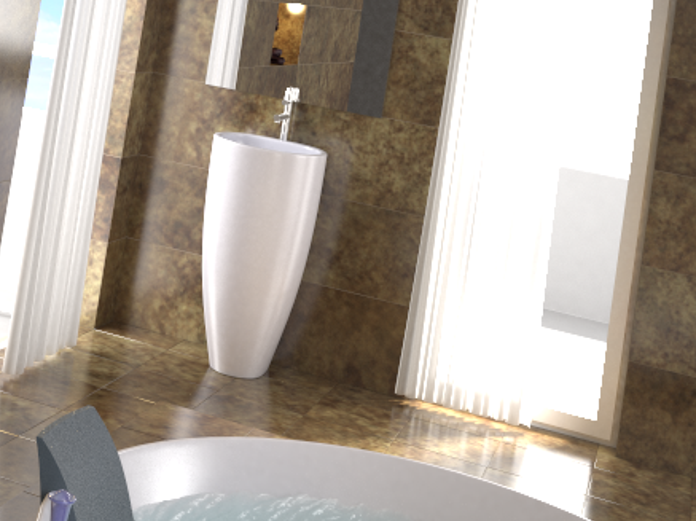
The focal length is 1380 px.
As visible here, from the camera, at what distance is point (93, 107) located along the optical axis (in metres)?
5.29

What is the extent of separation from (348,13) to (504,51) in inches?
25.6

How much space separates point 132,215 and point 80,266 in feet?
1.97

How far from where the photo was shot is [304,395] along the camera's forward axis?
5660mm

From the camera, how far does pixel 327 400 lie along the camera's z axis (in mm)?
5660

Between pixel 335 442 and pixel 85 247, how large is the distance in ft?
3.90

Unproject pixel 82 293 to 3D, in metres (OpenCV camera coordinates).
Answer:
(-1.03, 0.14, 5.55)

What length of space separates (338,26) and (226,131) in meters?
0.66

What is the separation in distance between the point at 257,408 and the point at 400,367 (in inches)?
27.6

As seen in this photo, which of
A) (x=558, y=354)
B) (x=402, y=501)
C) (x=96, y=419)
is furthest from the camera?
(x=558, y=354)

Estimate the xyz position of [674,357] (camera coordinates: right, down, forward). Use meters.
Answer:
(1.19, 0.32, 5.62)

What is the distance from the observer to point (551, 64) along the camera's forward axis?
18.1 feet

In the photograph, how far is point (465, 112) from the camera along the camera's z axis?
18.4 feet

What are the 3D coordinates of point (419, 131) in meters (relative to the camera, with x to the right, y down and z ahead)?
(0.29, -0.51, 5.71)

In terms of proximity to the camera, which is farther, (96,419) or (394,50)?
(394,50)

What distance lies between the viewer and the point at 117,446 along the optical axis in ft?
14.2

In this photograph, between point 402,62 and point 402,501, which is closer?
point 402,501

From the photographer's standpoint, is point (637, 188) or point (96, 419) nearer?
point (96, 419)

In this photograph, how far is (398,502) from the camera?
444cm

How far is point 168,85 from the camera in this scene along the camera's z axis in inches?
234

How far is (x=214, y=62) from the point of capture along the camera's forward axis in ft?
19.2

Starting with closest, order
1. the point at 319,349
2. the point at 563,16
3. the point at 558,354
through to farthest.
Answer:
the point at 563,16
the point at 319,349
the point at 558,354

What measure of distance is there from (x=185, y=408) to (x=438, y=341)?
1.31 metres
